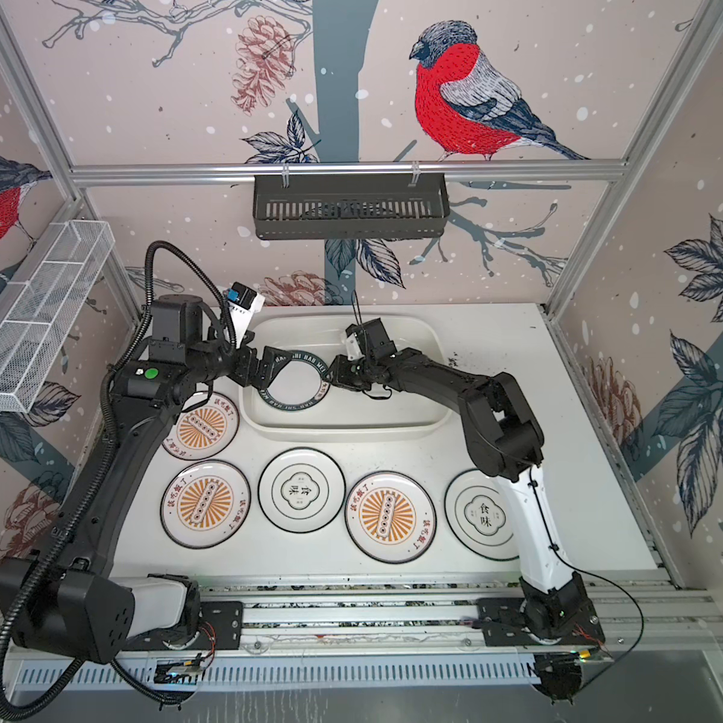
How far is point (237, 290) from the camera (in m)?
0.643
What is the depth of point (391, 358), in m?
0.824
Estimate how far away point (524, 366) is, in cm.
111.3
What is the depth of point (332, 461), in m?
0.926
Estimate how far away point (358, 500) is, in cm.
88.3
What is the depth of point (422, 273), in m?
1.198
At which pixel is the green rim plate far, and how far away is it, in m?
(296, 387), 1.047 m
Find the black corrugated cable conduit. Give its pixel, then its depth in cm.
(226, 313), 62.4 cm
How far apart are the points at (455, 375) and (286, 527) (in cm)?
44.0
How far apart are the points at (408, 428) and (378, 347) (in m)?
0.180
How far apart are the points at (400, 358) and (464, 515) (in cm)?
34.4
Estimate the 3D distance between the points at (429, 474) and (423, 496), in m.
0.056
